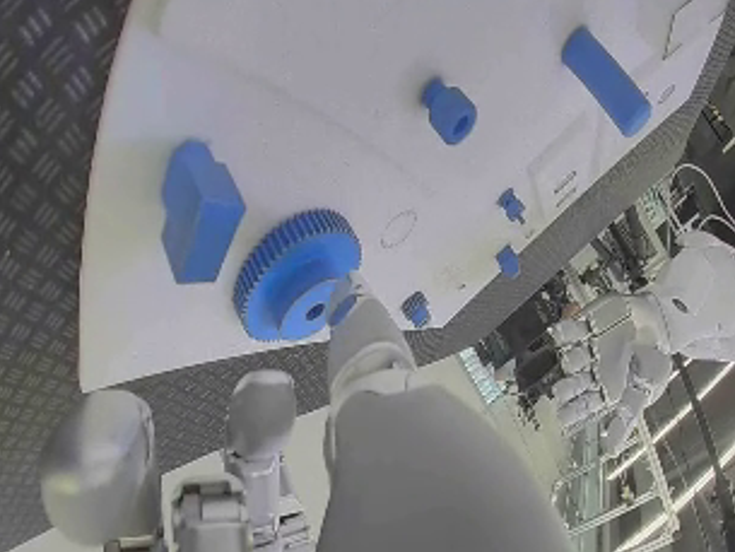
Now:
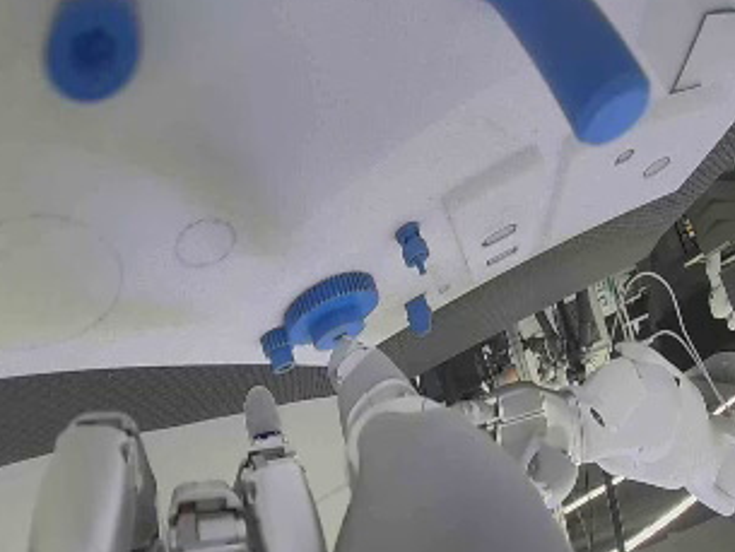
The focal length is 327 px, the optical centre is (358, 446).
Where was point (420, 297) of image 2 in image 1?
[507, 247]
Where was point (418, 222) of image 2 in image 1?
[512, 188]
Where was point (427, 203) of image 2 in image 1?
[519, 173]
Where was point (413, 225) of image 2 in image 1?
[509, 191]
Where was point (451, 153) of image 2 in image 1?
[536, 137]
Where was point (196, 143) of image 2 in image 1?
[418, 159]
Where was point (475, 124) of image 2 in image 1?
[550, 115]
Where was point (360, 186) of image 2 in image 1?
[486, 173]
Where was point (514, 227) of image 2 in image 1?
[574, 173]
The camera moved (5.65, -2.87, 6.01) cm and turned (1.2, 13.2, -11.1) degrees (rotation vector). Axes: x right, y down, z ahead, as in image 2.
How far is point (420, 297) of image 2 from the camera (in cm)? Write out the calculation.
Match in image 1: (507, 247)
Lens distortion: too large to triangulate
Depth ≈ 25.2 cm
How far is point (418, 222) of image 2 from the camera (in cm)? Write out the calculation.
Match in image 1: (512, 188)
Lens distortion: too large to triangulate
Depth ≈ 14.8 cm
